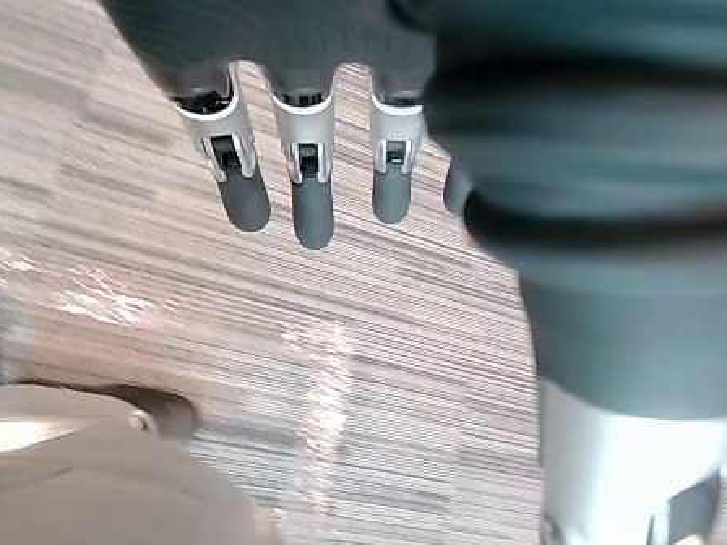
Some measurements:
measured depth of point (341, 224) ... 0.598 meters
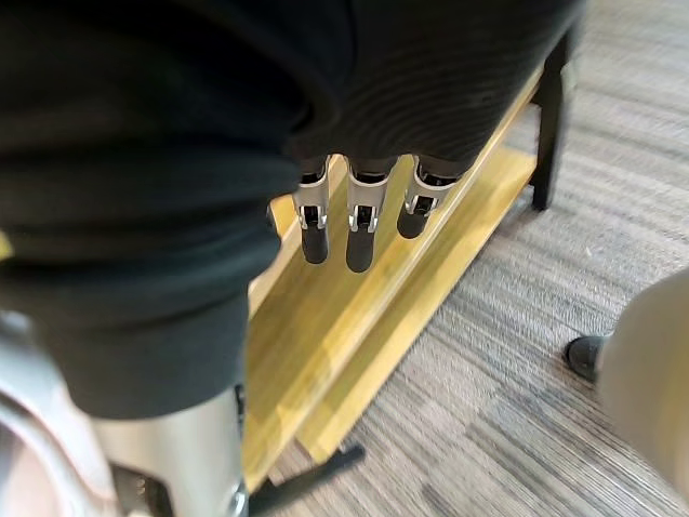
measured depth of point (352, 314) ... 0.326 meters
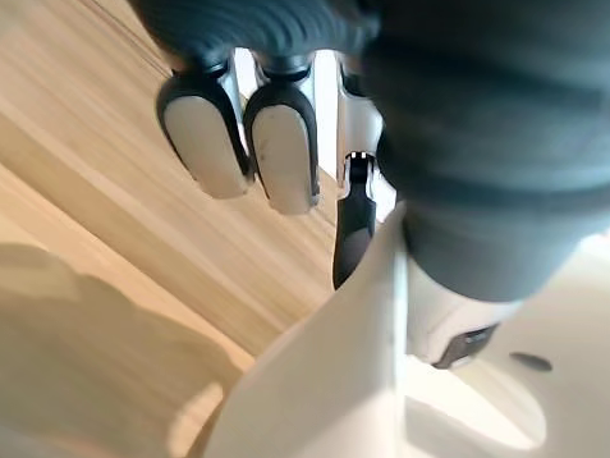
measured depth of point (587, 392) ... 0.177 meters
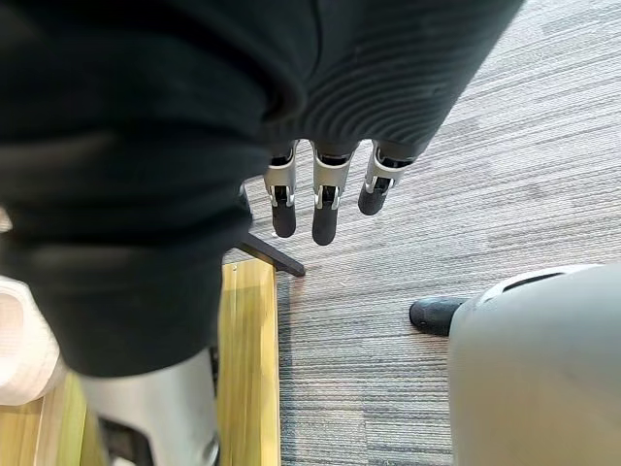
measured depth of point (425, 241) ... 0.555 meters
